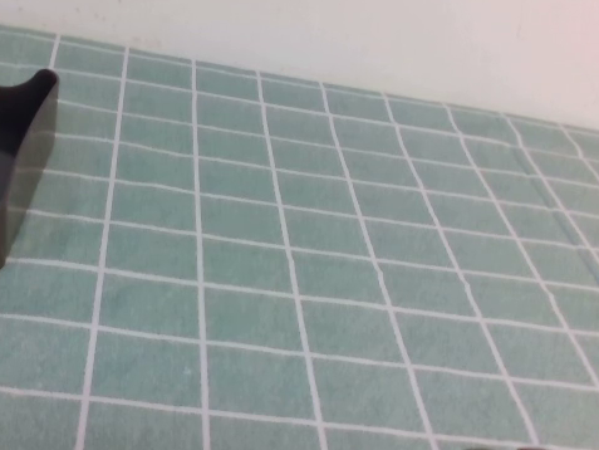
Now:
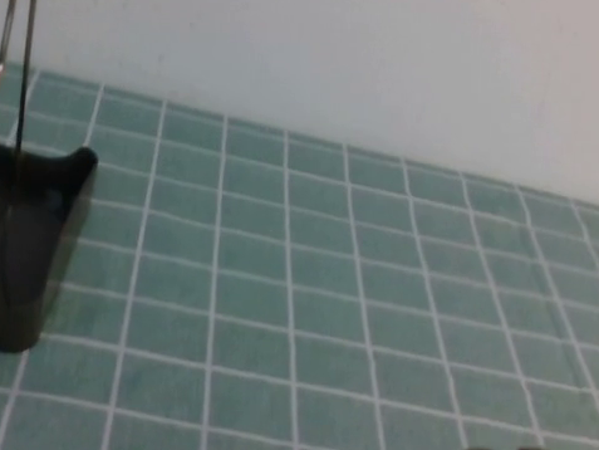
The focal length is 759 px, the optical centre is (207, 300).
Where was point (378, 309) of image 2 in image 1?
[378, 225]
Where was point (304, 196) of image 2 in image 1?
[284, 127]
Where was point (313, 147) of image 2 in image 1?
[288, 84]
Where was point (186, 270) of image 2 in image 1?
[165, 195]
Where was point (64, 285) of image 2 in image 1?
[31, 212]
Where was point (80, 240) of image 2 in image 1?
[46, 171]
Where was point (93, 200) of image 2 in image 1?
[57, 134]
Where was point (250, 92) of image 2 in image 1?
[216, 30]
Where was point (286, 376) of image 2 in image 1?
[288, 290]
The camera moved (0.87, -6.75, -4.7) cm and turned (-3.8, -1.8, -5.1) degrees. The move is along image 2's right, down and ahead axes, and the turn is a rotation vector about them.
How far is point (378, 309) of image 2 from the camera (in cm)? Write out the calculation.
Match in image 1: (378, 225)
Lens distortion: small
Corrected for the turn = (378, 225) rotated by (3.8, 1.8, 5.1) degrees = (413, 190)
Parallax in y = 190 - 309 = -119 px
Pixels from centre = 190 - 300 = -110 px
Depth = (focal length · move down - pixels from centre · move ahead) / parallax = (759 · (-6.75) - (-110) · (-4.7)) / (-119) = (-5123.25 - 517) / (-119) = -5640.25 / (-119) = 47.4 cm
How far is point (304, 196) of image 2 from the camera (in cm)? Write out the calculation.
Match in image 1: (284, 127)
Lens distortion: small
Corrected for the turn = (284, 127) rotated by (3.8, 1.8, 5.1) degrees = (327, 81)
Parallax in y = 81 - 196 = -115 px
Pixels from centre = 81 - 300 = -219 px
Depth = (focal length · move down - pixels from centre · move ahead) / parallax = (759 · (-6.75) - (-219) · (-4.7)) / (-115) = (-5123.25 - 1029.3) / (-115) = -6152.55 / (-115) = 53.5 cm
